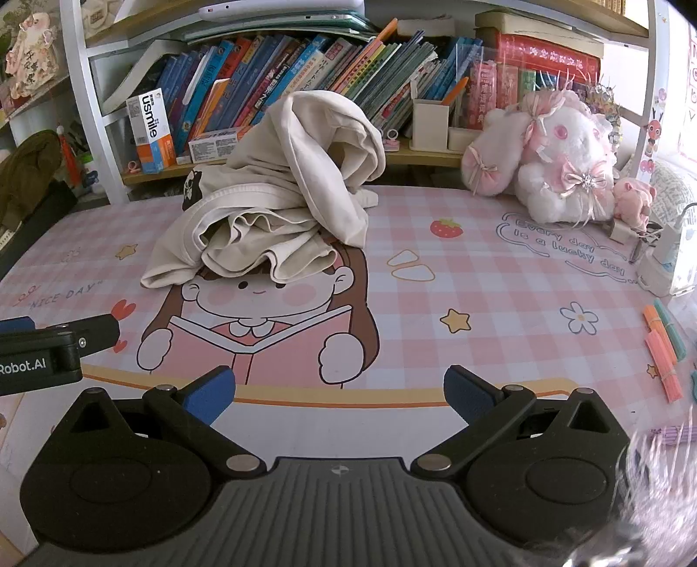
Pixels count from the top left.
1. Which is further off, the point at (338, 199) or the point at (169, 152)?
The point at (169, 152).
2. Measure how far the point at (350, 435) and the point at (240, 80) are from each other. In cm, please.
51.5 centimeters.
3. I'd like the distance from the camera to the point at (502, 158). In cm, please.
35.1 centimeters.
